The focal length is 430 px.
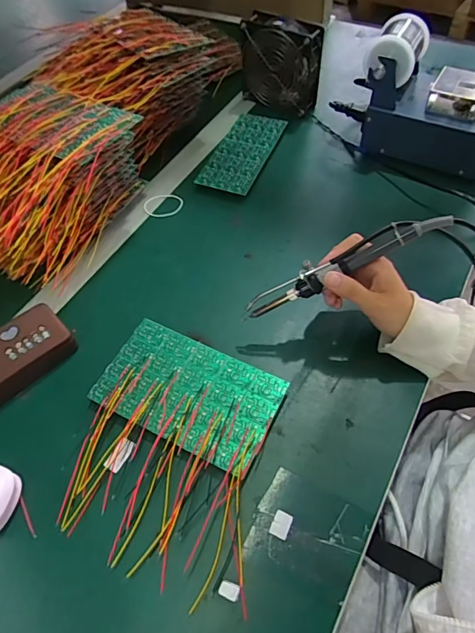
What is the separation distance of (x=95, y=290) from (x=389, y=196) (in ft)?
1.31

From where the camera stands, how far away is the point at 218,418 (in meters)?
0.41

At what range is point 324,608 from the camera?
0.34m

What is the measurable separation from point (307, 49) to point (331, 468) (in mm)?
558

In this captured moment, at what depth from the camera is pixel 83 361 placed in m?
0.47

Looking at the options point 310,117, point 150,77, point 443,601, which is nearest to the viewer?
point 443,601

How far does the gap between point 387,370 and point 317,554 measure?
18.7 centimetres

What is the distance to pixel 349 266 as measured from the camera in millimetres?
402

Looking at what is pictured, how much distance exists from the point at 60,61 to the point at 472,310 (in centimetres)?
57.2

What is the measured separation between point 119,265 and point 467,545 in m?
0.46

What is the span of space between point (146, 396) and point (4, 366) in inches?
5.73

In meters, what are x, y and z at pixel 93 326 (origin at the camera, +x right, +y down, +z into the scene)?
(-0.163, 0.011, 0.490)

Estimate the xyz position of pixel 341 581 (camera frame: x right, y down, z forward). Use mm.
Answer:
(83, 211, 344)

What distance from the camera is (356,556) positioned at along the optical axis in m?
0.35

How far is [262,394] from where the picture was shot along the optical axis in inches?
16.53

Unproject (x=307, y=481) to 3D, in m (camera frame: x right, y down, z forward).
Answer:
(0.063, 0.148, 0.388)

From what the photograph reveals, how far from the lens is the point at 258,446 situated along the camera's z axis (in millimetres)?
392

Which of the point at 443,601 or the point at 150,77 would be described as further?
the point at 150,77

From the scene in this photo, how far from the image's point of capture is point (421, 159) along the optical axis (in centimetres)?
58.8

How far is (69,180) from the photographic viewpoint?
0.47 m

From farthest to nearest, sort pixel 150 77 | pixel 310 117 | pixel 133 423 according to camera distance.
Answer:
pixel 310 117 → pixel 150 77 → pixel 133 423

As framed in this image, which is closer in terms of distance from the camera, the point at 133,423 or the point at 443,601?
the point at 443,601

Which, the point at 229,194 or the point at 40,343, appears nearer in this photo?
the point at 40,343
